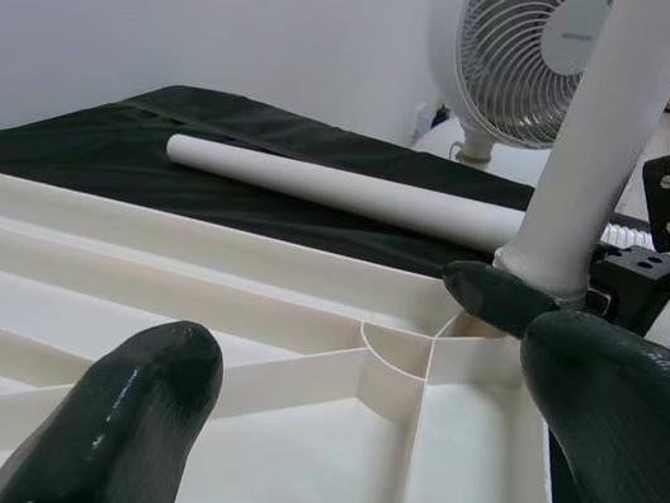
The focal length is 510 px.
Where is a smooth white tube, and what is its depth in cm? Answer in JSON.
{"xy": [477, 225], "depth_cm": 37.7}
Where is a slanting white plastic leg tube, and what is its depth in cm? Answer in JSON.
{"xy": [626, 123], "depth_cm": 21.4}
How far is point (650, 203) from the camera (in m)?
0.21
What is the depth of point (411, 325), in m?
0.29
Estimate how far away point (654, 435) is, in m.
0.07
